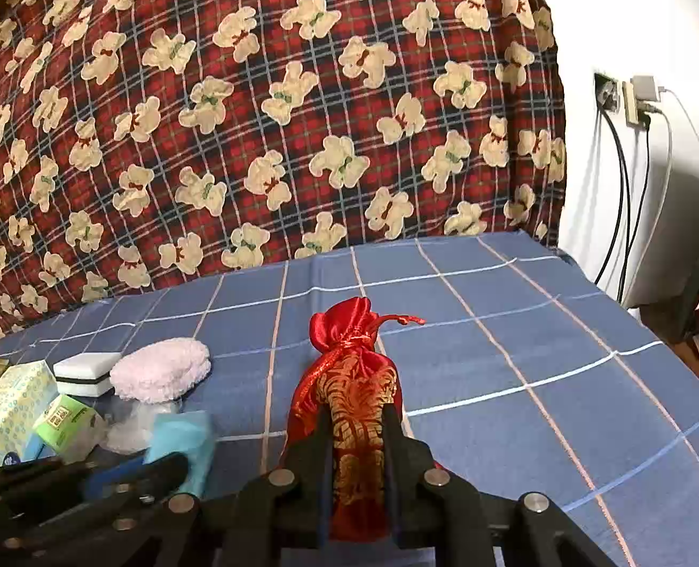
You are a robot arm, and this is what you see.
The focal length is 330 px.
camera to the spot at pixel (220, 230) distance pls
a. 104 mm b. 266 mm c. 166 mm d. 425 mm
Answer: d. 425 mm
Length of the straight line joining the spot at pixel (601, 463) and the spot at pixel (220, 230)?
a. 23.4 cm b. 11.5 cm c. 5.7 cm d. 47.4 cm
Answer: d. 47.4 cm
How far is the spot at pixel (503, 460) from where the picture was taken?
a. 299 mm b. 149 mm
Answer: b. 149 mm
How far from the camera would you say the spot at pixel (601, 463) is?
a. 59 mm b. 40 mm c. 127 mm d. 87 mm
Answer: c. 127 mm
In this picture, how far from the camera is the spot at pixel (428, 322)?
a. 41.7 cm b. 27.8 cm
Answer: b. 27.8 cm
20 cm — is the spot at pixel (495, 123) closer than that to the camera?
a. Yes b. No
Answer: b. No
